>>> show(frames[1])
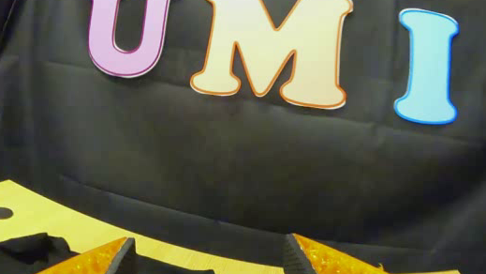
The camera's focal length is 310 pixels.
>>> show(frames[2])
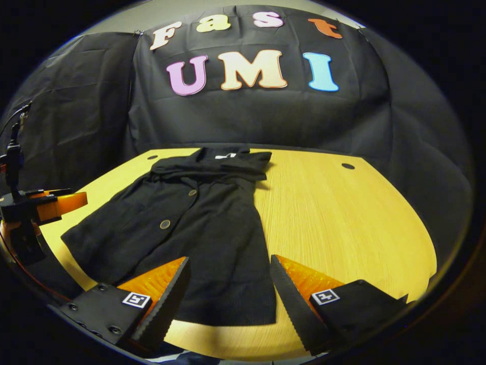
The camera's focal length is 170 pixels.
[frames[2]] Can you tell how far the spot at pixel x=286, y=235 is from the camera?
Estimated at 25.1 centimetres.

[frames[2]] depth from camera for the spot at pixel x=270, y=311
12.8 centimetres, roughly.

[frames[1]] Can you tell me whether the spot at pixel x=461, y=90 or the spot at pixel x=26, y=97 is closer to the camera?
the spot at pixel x=461, y=90

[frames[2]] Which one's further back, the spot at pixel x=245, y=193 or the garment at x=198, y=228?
I'd go with the spot at pixel x=245, y=193.

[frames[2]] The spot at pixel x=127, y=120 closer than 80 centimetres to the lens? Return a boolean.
False

